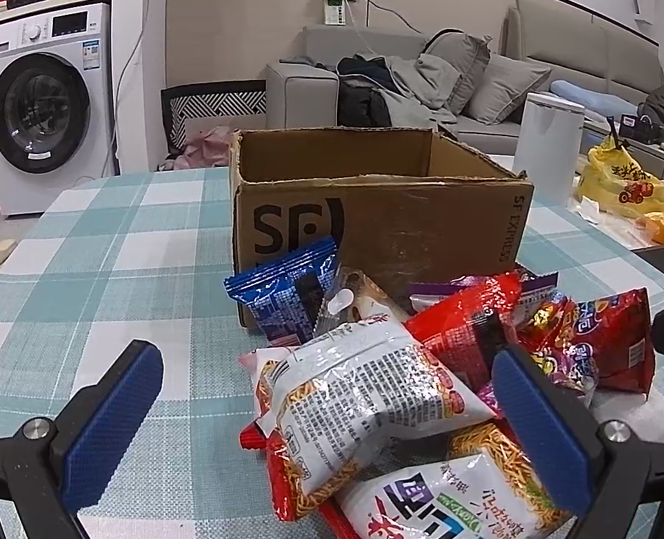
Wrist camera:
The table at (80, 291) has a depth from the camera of 323 mm.
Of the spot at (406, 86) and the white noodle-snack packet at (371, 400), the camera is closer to the white noodle-snack packet at (371, 400).
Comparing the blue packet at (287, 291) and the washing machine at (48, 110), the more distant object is the washing machine.
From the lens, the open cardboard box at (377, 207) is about 259 mm away.
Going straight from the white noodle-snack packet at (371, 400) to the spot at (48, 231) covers 471 mm.
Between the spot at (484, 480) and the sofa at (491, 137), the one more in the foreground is the spot at (484, 480).
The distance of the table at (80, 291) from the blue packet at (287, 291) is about 227 mm.
